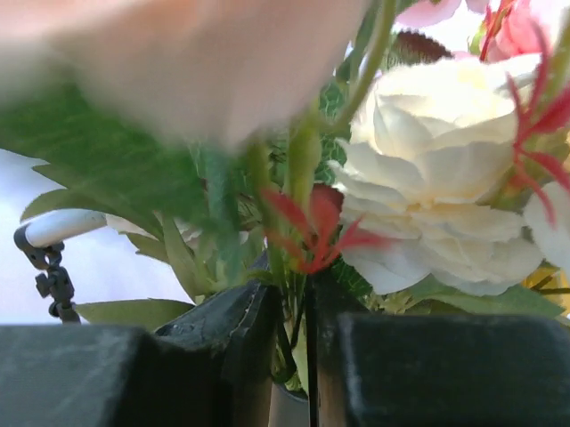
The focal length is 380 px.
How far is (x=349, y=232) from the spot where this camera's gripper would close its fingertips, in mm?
51

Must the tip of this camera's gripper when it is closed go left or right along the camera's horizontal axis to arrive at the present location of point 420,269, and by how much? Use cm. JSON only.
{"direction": "right", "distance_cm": 3.3}

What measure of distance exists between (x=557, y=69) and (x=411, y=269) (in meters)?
0.059

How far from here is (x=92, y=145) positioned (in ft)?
0.320

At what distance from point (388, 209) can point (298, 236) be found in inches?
0.99

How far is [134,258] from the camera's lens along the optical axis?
0.650m

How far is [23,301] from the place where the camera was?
698 millimetres

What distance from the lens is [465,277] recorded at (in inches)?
3.77

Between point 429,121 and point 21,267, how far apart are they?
76.6cm

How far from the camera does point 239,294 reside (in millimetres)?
98

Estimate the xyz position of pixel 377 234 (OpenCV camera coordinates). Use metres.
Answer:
(0.024, 0.006, 0.100)

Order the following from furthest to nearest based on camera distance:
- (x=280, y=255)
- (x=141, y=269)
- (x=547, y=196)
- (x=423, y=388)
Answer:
(x=141, y=269), (x=280, y=255), (x=547, y=196), (x=423, y=388)

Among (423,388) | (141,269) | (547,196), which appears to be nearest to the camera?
(423,388)

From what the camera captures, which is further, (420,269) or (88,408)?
(420,269)

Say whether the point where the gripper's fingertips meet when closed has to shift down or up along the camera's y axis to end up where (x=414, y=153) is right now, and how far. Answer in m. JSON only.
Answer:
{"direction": "up", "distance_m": 0.032}

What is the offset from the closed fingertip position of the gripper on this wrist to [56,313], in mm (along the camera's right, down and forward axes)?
(-287, 108, 341)

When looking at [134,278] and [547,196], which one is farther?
[134,278]

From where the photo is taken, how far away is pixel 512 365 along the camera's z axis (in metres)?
0.031

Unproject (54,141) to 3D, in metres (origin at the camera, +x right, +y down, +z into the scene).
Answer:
(-0.055, -0.017, 0.094)

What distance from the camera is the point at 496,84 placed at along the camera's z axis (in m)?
0.091

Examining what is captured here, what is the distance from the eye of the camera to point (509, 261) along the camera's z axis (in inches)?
3.65

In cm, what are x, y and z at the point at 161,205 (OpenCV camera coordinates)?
(-3.5, -0.2, 11.3)

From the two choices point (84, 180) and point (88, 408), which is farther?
point (84, 180)

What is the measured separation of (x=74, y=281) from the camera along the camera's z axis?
676 mm

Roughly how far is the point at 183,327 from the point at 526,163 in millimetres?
86

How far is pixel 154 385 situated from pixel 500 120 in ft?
0.292
